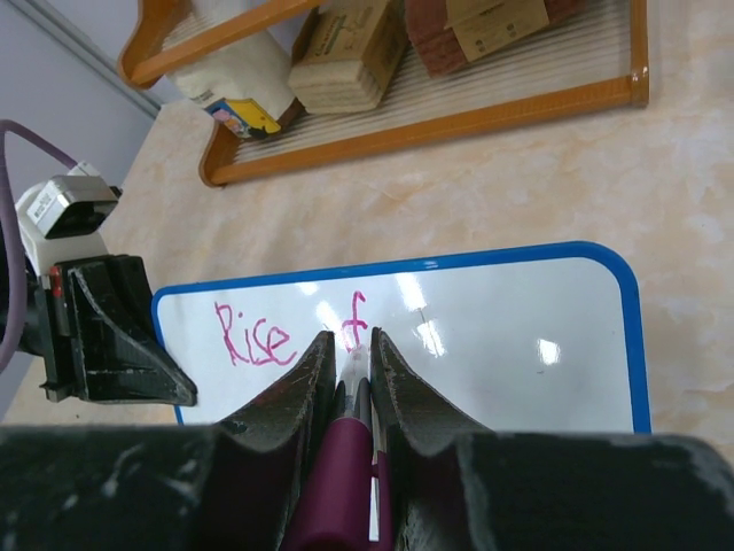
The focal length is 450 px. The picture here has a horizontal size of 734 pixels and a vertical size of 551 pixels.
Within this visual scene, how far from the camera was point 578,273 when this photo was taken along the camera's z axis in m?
0.175

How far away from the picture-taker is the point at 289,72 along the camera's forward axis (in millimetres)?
513

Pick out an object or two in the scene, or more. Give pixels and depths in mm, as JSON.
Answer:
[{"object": "started letter", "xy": [353, 323], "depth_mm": 233}, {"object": "magenta marker", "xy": [336, 488], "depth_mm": 75}]

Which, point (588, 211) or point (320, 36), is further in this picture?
point (320, 36)

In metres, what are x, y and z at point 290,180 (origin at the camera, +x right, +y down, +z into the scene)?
(-0.090, -0.116, 0.530)

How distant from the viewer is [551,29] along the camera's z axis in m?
0.416

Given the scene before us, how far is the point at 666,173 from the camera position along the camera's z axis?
1.027 ft

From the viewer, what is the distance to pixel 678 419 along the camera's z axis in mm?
254

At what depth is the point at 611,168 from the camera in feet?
1.100

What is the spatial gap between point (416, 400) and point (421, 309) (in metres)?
0.124

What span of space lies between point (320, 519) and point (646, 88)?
373mm

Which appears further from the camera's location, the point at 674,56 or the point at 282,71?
the point at 282,71

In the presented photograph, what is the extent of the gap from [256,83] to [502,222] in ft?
1.038

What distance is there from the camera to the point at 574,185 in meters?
0.345

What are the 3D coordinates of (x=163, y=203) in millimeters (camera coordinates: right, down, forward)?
(-304, -113, 667)

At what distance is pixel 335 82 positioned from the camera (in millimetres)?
457

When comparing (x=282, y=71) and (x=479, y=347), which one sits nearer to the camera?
(x=479, y=347)

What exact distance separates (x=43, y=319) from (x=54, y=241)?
0.179 ft
